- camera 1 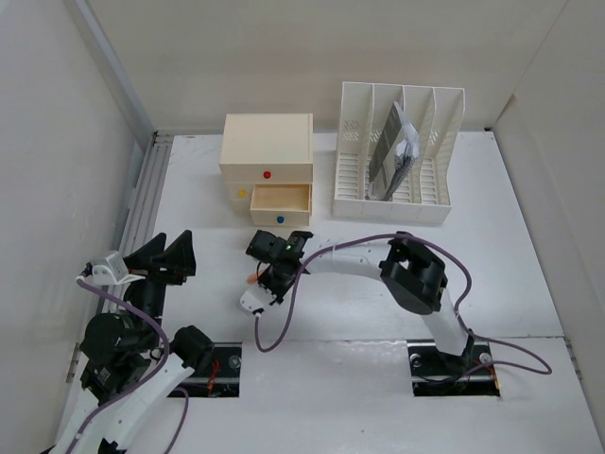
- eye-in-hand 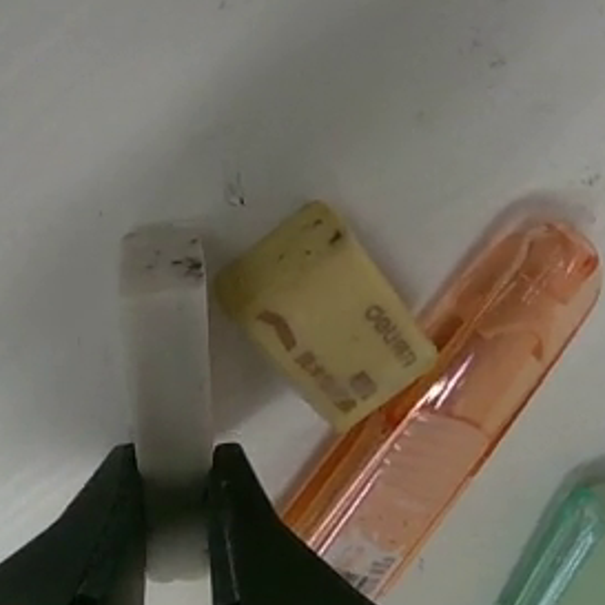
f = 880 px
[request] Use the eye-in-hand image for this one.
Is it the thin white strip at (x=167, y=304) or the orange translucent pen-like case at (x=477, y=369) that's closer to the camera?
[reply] thin white strip
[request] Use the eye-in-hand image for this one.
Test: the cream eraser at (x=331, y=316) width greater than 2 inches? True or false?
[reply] False
